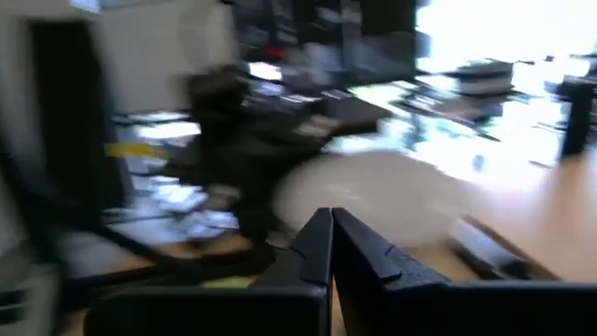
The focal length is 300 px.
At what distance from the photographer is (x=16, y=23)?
7.163ft

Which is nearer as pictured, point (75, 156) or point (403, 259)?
point (403, 259)

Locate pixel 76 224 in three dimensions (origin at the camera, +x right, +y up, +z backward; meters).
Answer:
(-0.381, -0.093, -0.501)

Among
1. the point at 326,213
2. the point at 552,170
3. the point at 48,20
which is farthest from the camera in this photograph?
the point at 48,20

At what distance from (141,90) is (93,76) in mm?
345

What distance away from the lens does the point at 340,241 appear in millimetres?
86

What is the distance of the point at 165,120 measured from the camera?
2.670 meters

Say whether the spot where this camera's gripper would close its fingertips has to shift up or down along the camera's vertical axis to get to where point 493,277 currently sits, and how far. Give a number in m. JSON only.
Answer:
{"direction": "down", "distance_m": 0.157}

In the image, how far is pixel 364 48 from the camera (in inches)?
124.80

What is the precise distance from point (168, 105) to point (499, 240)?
2.676m

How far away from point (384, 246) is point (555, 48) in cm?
425.9

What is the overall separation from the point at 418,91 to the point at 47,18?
2.843 metres

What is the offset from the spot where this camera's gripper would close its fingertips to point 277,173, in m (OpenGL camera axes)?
(-0.030, 0.015, -0.111)

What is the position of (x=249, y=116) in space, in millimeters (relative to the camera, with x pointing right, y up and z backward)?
(-47, 46, -263)

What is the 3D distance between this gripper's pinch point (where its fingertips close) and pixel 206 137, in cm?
17.6

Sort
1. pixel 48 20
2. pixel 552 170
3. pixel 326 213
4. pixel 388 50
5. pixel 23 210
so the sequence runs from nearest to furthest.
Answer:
1. pixel 326 213
2. pixel 23 210
3. pixel 552 170
4. pixel 48 20
5. pixel 388 50

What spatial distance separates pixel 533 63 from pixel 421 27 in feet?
4.219

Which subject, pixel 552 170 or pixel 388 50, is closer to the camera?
pixel 552 170

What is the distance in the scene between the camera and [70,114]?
7.760ft

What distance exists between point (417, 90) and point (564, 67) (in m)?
2.148

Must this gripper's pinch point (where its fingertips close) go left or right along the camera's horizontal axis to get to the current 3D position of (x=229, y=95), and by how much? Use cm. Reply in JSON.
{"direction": "left", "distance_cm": 7.2}

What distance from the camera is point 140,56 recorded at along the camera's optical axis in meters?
2.481

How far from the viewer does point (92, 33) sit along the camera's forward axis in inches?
94.56

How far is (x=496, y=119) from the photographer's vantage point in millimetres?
3083

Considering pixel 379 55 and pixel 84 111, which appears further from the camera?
pixel 379 55

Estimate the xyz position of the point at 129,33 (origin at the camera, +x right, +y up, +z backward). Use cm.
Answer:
(-141.4, 109.9, -241.9)

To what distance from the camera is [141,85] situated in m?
2.559
